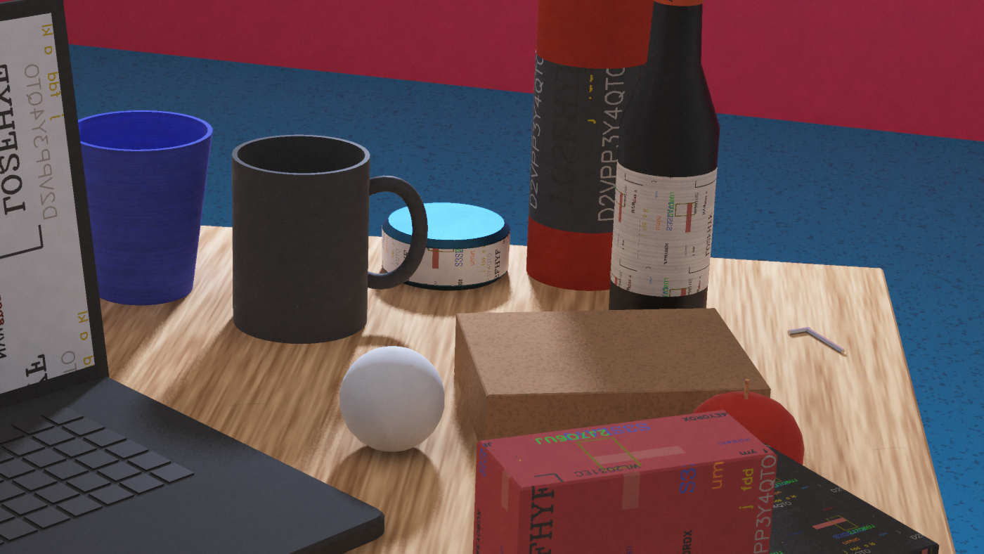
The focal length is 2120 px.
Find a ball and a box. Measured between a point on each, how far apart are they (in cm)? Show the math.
Ball: pixel (392, 398), depth ~ 111.2 cm
Box: pixel (593, 367), depth ~ 116.6 cm
Difference in the image plane ~ 10.9 cm
Depth difference = 116.6 - 111.2 = 5.4 cm
Straight-line distance = sqrt(difference in the image plane**2 + depth difference**2) = sqrt(10.9**2 + 5.4**2) = 12.2 cm
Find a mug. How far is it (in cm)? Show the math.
Pixel: (309, 237)
Edges: (329, 137), (329, 341)
Apparent size = 341 - 137 = 204 px
Physical size ~ 13.1 cm
Depth = focal length * physical size / apparent size = 2120 * 13.1 / 204 = 136.1 cm
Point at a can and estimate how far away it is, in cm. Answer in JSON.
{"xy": [451, 247], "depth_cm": 136.7}
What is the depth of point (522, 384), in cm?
114.0
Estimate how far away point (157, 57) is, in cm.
482.8
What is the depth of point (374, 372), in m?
1.12
